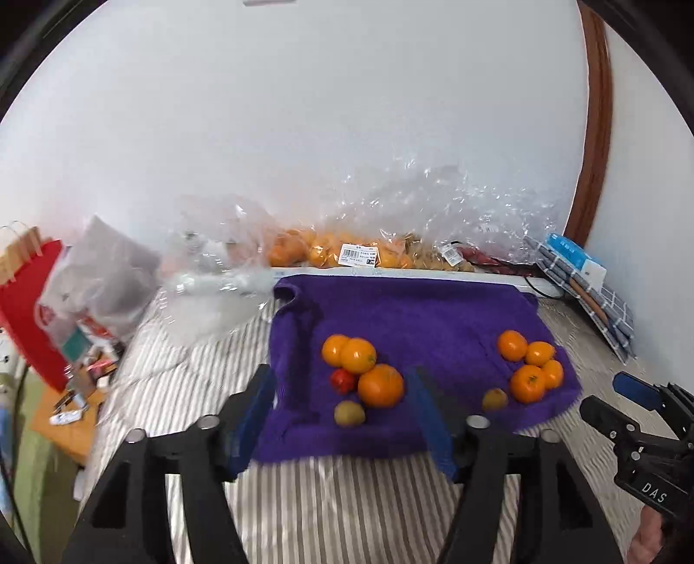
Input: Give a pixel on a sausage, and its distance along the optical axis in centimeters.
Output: Can't see any sausage.
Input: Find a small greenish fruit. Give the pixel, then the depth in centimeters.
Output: (349, 413), 20.5 centimeters
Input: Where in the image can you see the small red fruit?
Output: (343, 380)
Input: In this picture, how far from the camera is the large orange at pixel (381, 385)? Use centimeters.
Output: 21.9
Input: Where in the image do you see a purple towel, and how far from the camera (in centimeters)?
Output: (412, 313), 33.7 centimeters
